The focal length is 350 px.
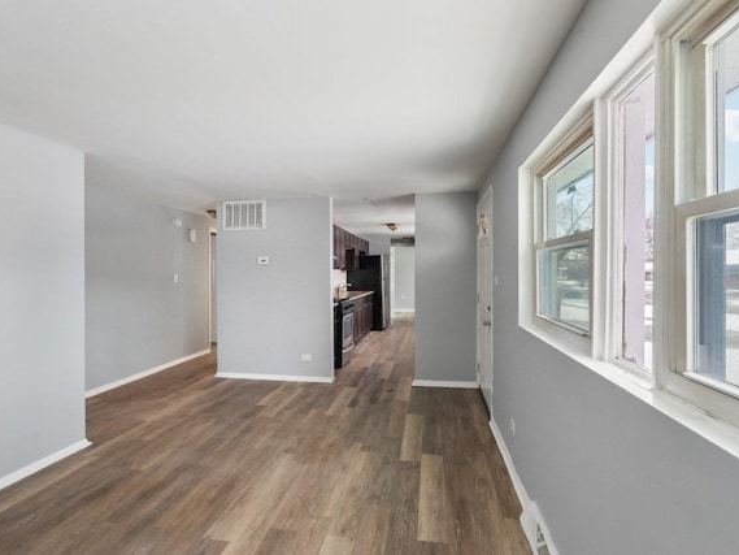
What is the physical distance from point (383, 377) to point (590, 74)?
4045mm

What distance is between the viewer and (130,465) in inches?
99.8

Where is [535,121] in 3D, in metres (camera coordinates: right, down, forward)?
(0.90, -0.84, 1.91)

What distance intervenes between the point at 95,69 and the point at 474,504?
303 cm

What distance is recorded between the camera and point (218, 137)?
2492mm

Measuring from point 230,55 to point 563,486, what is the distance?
238 cm

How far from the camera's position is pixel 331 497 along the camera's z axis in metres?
2.18

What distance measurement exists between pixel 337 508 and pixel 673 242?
2.08 m

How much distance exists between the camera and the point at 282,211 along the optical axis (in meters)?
4.56

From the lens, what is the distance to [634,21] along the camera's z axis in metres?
0.99

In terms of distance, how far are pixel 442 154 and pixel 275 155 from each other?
1.35 m

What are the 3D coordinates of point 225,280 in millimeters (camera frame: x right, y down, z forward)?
(-1904, 33, 4684)

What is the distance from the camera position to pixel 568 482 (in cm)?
149

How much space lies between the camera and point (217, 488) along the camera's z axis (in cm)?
228

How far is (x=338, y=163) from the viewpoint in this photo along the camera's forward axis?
3.10m

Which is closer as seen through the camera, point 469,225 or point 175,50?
point 175,50

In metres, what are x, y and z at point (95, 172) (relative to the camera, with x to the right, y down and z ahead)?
(-2.56, -0.99, 3.32)

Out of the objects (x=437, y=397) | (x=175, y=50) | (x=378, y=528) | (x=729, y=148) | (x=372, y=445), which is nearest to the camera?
(x=729, y=148)

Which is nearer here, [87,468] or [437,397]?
[87,468]

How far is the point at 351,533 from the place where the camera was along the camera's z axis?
1.87 metres

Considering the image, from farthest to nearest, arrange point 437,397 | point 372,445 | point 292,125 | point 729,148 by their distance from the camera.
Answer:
1. point 437,397
2. point 372,445
3. point 292,125
4. point 729,148

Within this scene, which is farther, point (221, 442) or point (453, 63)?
point (221, 442)

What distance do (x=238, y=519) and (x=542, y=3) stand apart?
2.80 meters
